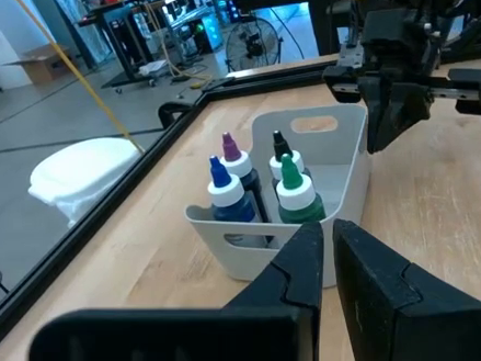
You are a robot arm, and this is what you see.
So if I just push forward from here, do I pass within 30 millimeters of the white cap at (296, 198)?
no
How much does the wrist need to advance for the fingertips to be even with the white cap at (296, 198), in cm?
Looks like 14.2 centimeters.
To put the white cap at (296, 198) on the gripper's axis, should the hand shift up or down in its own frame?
Move down.
